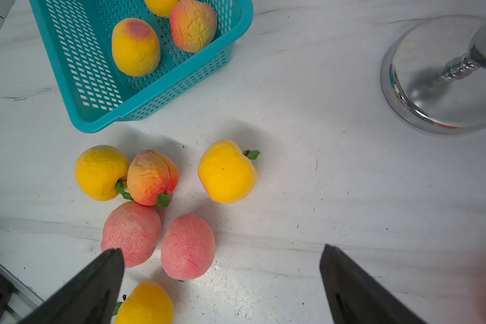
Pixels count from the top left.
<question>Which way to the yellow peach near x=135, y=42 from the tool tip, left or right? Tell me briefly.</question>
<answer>My answer: left.</answer>
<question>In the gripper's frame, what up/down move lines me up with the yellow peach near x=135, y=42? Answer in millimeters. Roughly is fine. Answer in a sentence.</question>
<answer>The up/down move of the end effector in its own frame that lines it up with the yellow peach near x=135, y=42 is 74 mm up.</answer>
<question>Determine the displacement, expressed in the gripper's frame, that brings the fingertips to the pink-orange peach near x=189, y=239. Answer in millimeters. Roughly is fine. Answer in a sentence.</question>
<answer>It's 39 mm left, 125 mm down and 116 mm forward in the gripper's frame.</answer>
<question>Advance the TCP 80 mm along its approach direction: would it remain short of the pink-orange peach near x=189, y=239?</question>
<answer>yes</answer>
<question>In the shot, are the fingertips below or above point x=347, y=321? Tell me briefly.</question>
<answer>In the shot, the fingertips are above point x=347, y=321.</answer>
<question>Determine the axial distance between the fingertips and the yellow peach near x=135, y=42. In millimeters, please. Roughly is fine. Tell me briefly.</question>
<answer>About 271 mm along the axis.</answer>
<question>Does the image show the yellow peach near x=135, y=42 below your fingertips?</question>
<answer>No.</answer>
